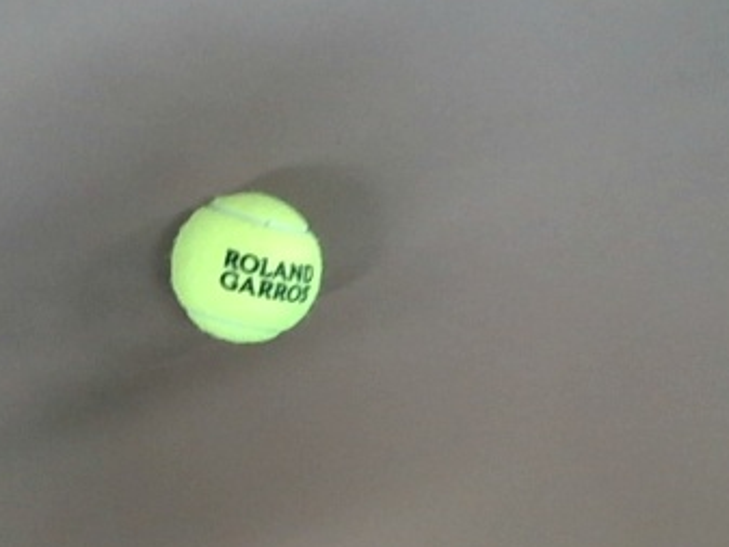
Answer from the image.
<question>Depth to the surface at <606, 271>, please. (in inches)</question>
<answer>17.4 in</answer>
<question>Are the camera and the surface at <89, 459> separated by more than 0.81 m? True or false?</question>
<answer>false</answer>
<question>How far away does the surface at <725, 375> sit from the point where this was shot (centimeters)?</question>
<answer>47.5 cm</answer>
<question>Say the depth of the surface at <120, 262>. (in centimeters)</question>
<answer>40.9 cm</answer>
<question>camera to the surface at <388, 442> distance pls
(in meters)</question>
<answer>0.465 m</answer>
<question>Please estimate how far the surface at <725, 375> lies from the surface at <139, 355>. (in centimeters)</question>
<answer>32.2 cm</answer>
